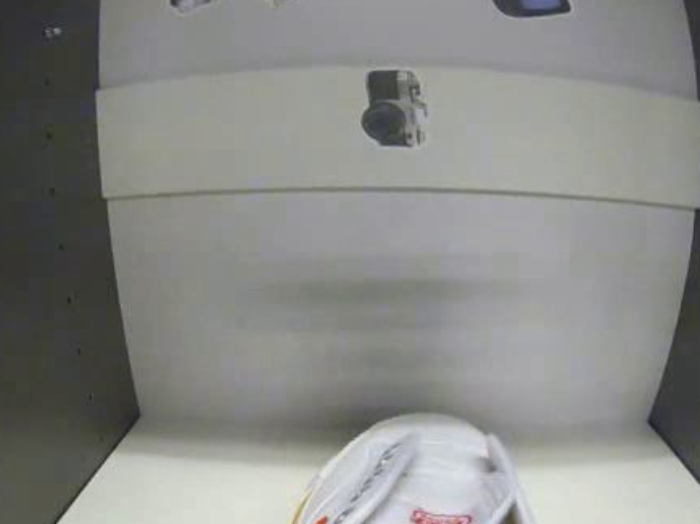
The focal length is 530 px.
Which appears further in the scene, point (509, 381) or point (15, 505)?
point (509, 381)

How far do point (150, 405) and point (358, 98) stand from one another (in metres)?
0.228

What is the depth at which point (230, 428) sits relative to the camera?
0.280 m

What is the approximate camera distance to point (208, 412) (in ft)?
0.932

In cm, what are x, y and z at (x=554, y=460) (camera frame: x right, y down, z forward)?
(11.2, 11.6, 24.7)

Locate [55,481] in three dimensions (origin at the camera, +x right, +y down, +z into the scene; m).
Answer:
(-0.134, 0.112, 0.193)

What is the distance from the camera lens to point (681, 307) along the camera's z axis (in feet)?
0.839

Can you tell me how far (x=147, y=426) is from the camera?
0.277 meters

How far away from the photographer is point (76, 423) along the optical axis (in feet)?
0.717

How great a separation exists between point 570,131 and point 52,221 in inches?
9.90

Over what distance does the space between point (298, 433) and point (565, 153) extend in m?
0.223

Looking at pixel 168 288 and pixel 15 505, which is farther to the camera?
pixel 168 288

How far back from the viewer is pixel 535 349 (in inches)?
10.51

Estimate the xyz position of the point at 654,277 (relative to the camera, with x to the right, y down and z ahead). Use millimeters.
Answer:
(166, 3, 255)

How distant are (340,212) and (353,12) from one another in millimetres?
120

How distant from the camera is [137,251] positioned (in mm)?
265

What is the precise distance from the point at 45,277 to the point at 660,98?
321mm

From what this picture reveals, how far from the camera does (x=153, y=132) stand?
0.250 m

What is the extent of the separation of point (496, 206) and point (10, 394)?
0.788ft

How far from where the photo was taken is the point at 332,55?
244mm

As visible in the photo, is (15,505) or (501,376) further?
(501,376)
